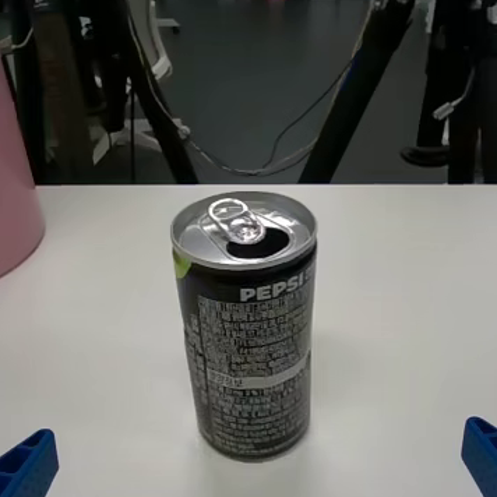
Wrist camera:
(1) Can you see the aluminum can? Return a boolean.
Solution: true
